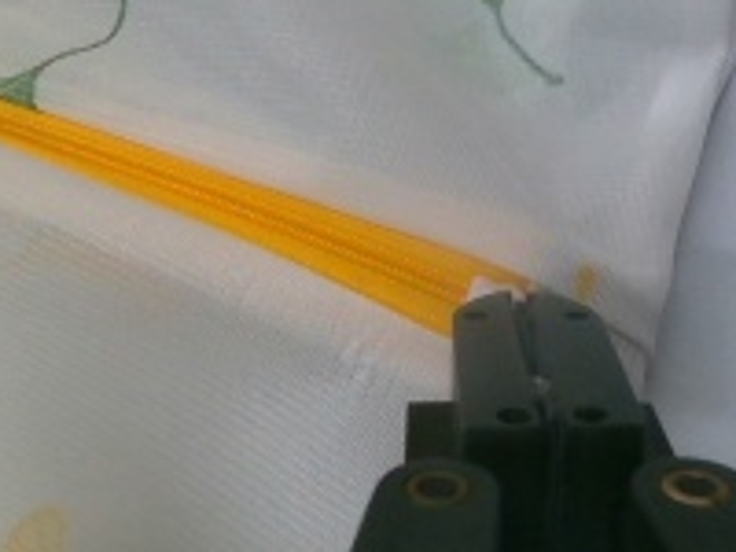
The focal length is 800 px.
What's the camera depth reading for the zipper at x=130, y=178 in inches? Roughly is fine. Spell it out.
seven inches
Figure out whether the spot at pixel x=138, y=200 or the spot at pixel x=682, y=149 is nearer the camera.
the spot at pixel x=682, y=149
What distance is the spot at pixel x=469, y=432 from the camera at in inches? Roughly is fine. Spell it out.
three inches
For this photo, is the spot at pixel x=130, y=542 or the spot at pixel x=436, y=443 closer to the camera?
the spot at pixel x=436, y=443
